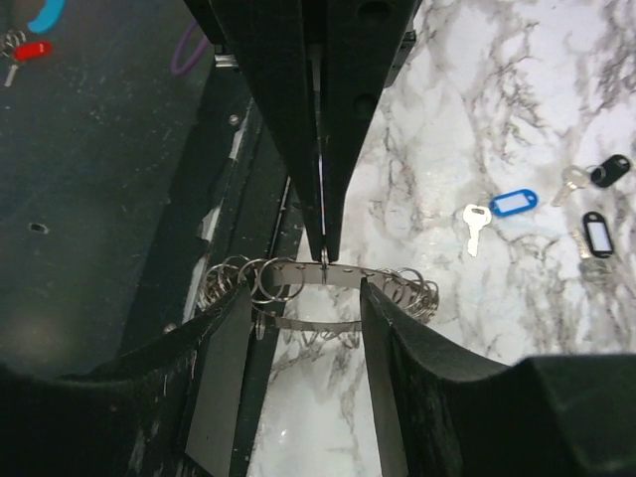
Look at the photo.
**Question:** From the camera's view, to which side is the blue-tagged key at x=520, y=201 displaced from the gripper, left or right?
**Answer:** Right.

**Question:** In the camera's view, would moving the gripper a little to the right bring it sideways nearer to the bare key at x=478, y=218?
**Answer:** Yes.

